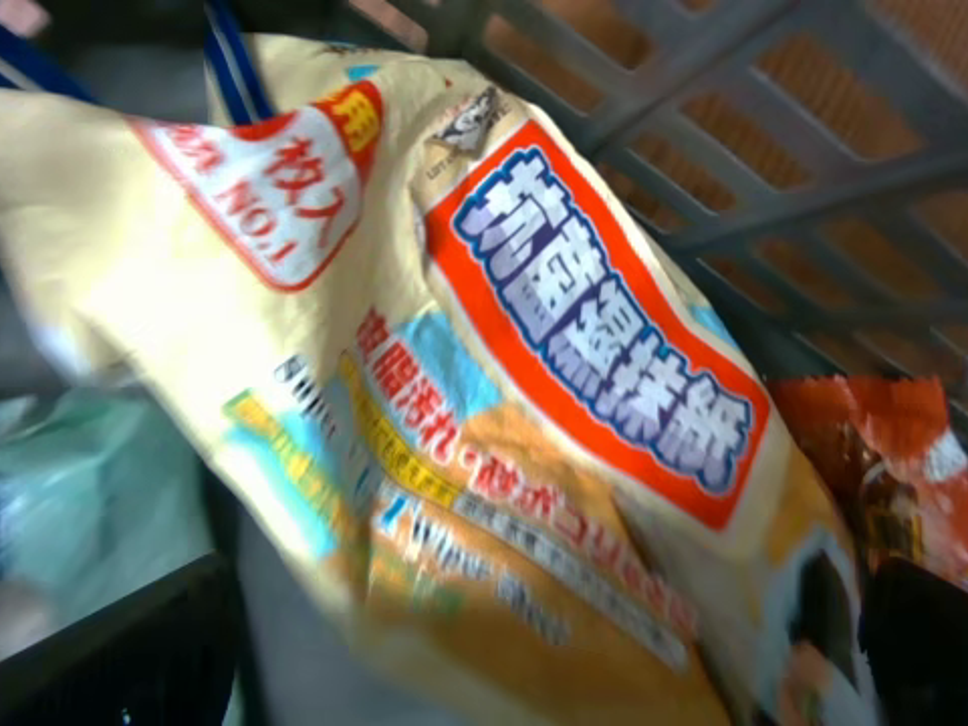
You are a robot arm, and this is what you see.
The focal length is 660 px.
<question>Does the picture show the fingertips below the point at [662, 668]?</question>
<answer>No.</answer>
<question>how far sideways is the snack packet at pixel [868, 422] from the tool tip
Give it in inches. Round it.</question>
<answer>3 in right or so.</answer>
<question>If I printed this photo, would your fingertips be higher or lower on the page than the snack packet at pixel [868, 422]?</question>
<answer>The fingertips are lower in the photo.</answer>
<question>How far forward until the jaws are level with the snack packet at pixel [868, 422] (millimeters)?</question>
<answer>Roughly 80 mm.</answer>
